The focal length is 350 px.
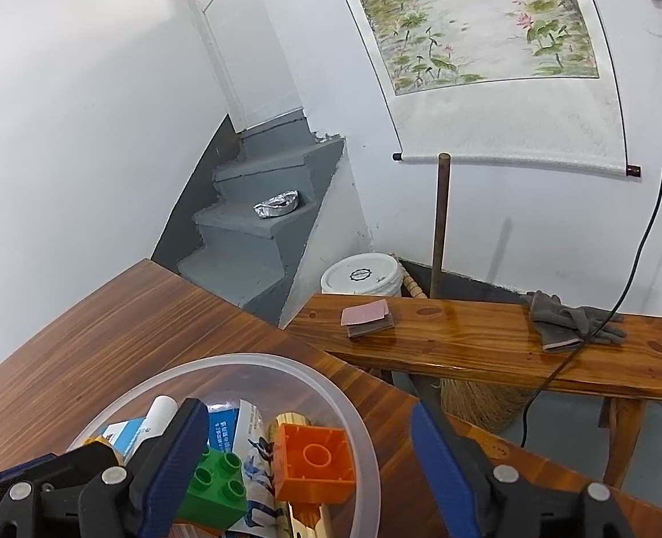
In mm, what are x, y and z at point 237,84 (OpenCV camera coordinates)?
(-527, -1105, 1818)

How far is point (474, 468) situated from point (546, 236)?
3.365 feet

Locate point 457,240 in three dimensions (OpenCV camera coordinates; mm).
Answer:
(444, -107, 1185)

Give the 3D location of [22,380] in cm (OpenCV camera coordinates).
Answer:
(-52.1, 17.0, 40.0)

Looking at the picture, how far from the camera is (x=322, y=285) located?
1.335 metres

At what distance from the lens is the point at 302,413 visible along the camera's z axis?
0.195 metres

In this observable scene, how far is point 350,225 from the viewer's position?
1.478 m

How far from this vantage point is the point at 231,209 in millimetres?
1762

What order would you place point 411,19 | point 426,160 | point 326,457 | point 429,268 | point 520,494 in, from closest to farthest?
point 520,494 < point 326,457 < point 411,19 < point 426,160 < point 429,268

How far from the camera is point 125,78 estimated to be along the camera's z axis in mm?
1523

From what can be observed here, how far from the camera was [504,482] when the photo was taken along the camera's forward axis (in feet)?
0.209

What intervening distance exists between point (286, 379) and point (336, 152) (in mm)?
1279

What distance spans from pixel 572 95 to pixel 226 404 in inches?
36.70

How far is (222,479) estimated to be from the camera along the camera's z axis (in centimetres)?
11.7

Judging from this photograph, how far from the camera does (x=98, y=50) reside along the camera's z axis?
1.366 metres

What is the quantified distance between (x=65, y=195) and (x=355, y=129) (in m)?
1.503

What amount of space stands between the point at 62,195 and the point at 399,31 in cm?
173.9

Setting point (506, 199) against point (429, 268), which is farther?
point (429, 268)

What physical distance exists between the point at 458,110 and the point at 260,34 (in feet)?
3.682

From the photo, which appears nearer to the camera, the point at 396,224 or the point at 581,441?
the point at 581,441

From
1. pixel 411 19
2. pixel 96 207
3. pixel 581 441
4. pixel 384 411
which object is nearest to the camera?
pixel 384 411

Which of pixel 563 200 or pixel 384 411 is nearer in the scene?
pixel 384 411

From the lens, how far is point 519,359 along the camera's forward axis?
0.575 meters
